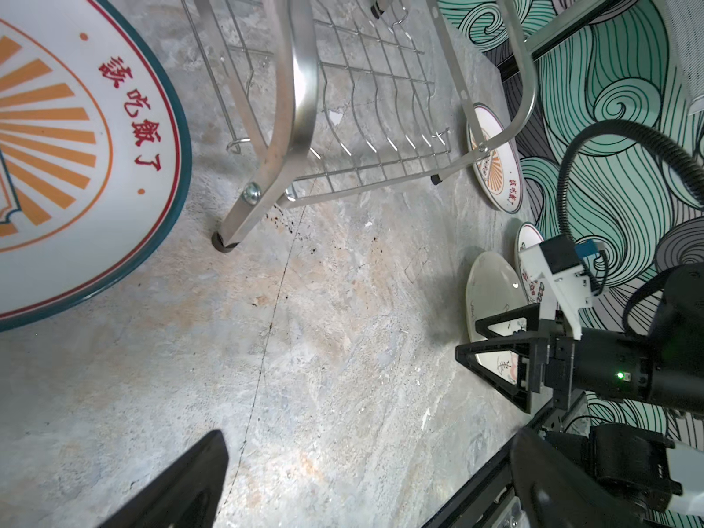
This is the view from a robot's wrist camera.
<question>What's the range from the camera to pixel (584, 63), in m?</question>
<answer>0.651 m.</answer>
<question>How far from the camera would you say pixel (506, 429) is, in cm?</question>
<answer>40.5 cm.</answer>
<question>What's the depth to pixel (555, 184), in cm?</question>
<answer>69.6 cm.</answer>
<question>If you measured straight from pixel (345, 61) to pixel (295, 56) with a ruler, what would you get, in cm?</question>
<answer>28.6 cm.</answer>
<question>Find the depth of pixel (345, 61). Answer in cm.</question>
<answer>35.2 cm.</answer>
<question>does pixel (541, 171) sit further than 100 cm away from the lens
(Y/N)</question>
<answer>N.</answer>
